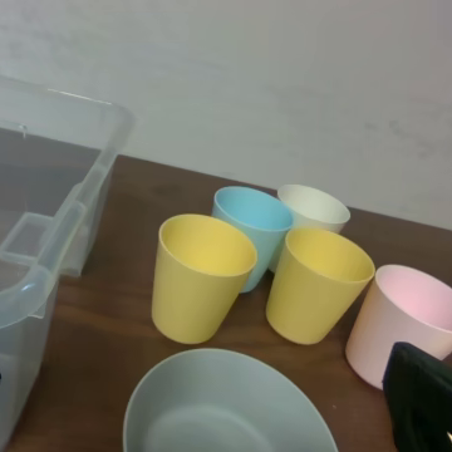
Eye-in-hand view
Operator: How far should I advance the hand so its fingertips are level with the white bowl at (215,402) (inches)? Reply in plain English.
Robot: Along the gripper's pointing direction, the white bowl at (215,402) lies ahead of the fingertips by 5.1 inches.
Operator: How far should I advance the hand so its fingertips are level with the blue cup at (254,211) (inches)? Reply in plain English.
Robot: Along the gripper's pointing direction, the blue cup at (254,211) lies ahead of the fingertips by 11.8 inches.
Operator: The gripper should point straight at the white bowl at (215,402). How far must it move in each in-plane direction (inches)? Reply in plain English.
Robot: The planar move that aligns the end effector with the white bowl at (215,402) is 0.8 inches right and 6.1 inches down.
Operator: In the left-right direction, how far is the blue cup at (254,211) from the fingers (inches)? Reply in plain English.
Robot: The lateral move that lines the hand up with the blue cup at (254,211) is 2.6 inches right.
